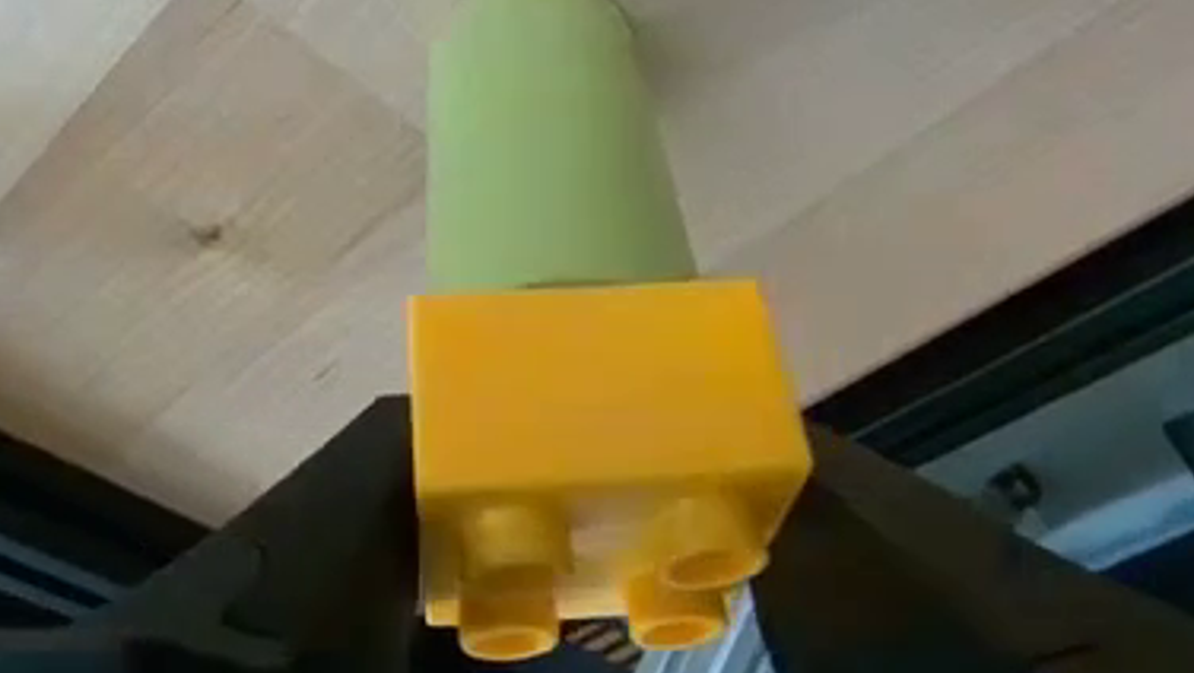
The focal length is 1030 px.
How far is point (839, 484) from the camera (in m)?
0.082
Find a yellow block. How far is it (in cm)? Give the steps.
Pixel: (611, 430)
Endpoints: (416, 481), (809, 456)
Apparent size = sqrt((809 - 416)**2 + (481 - 456)**2) = 394 px
Real size ~ 3.1 cm
Depth = focal length * real size / apparent size = 1030 * 3.1 / 394 = 8.1 cm
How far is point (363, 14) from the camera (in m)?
0.143
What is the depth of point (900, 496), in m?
0.080
